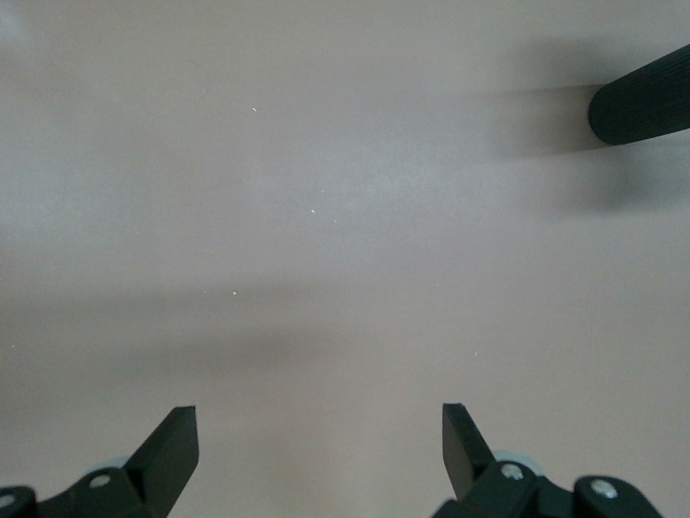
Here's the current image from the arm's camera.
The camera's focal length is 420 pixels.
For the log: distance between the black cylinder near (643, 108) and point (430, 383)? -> 48.0 cm
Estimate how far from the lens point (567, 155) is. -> 63.8 cm
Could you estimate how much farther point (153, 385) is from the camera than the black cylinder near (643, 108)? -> 12.0 cm
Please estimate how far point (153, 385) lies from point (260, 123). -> 43.4 cm
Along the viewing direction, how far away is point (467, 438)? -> 12.3 cm
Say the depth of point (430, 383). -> 66.6 cm
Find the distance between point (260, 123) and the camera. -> 61.3 cm
